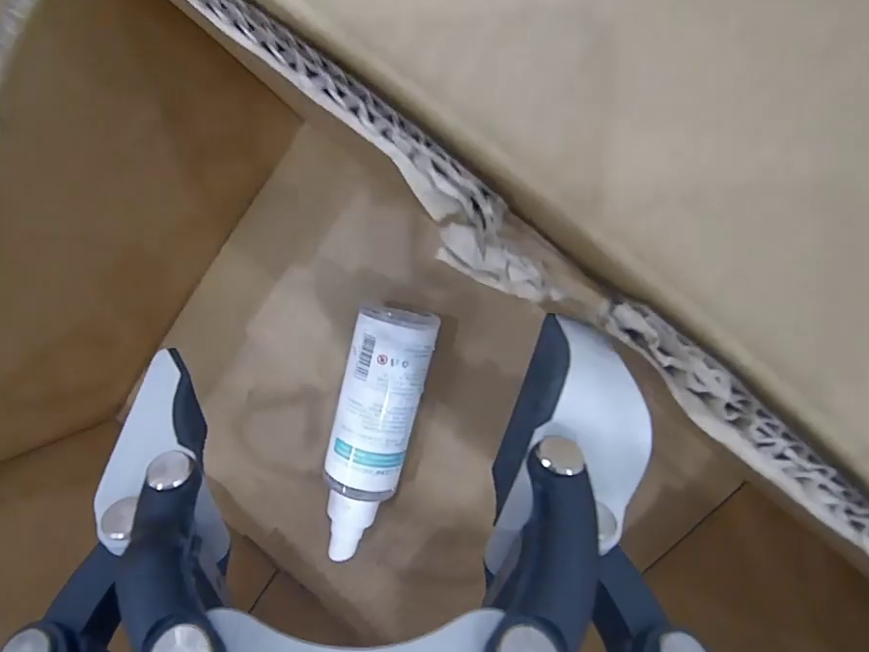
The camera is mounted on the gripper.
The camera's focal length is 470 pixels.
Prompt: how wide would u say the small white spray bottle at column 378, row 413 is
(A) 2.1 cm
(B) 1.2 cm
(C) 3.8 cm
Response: (C)

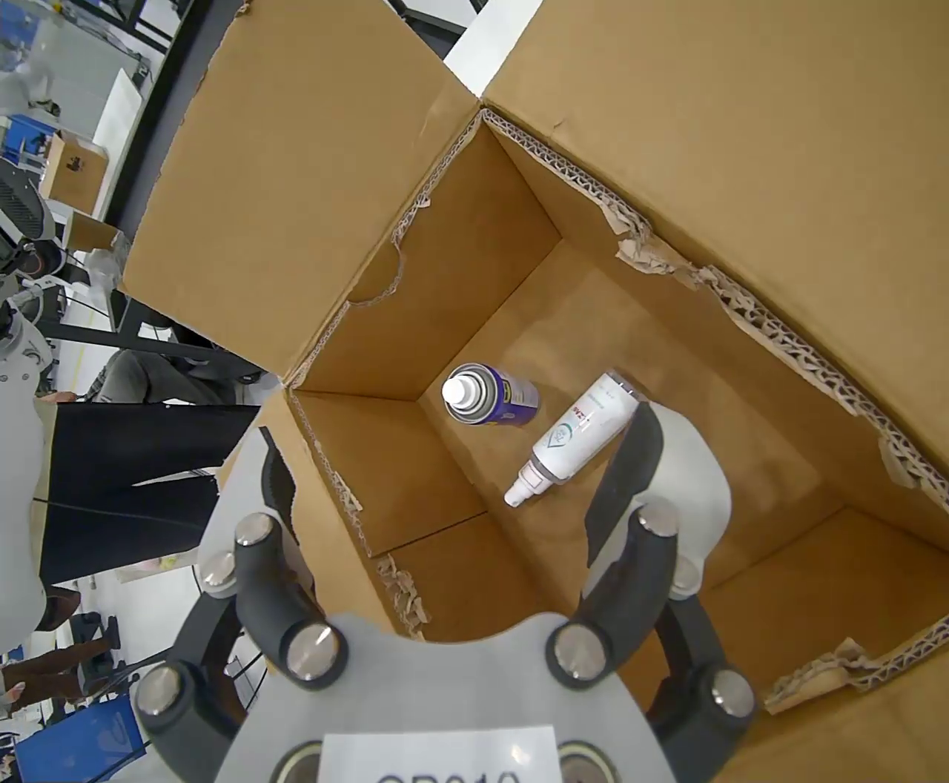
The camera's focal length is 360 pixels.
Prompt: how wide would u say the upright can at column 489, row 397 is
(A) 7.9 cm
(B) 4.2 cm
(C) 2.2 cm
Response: (B)

